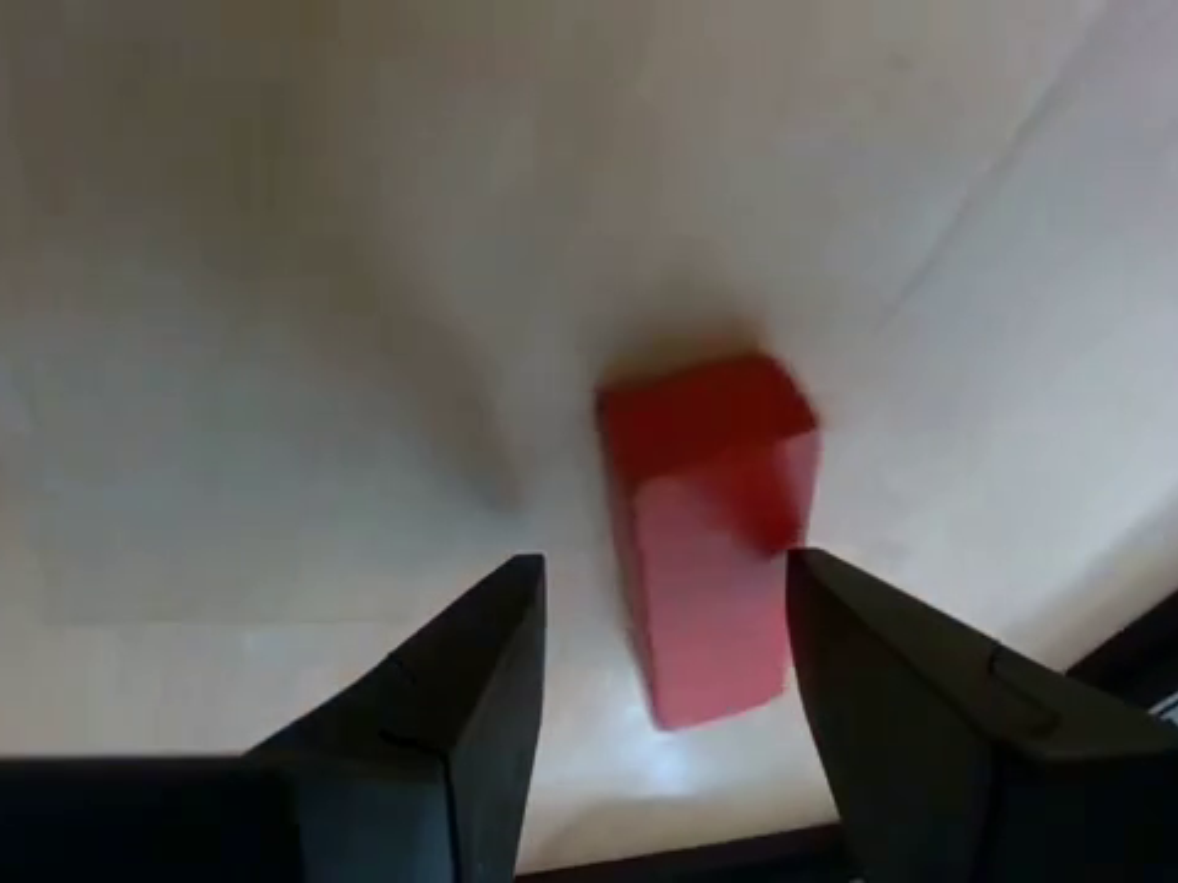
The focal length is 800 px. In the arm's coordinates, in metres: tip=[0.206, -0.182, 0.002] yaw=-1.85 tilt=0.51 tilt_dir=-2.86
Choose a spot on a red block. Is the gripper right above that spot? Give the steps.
Red block: at (703, 533)
Going straight down, the gripper lands at: (655, 582)
Error right in the image ≈ 0.005 m
Error up in the image ≈ 0.010 m
Image right, in the arm's axes = (cos(yaw), sin(yaw)) = (cos(-1.85), sin(-1.85)) = (-0.276, -0.961)
Image up, in the arm's axes = (-sin(yaw), cos(yaw)) = (0.961, -0.276)
Move = error right × image right + error up × image up = 0.005 × (-0.276, -0.961) + 0.010 × (0.961, -0.276) = (0.008, -0.008) m
Target = tip + move = (0.206, -0.182) + (0.008, -0.008) = (0.214, -0.190) m
Distance to move = √(0.008² + (-0.008)²) = 0.011 m
Lined up (within 0.02 m)? 0.011 < 0.02, so yes
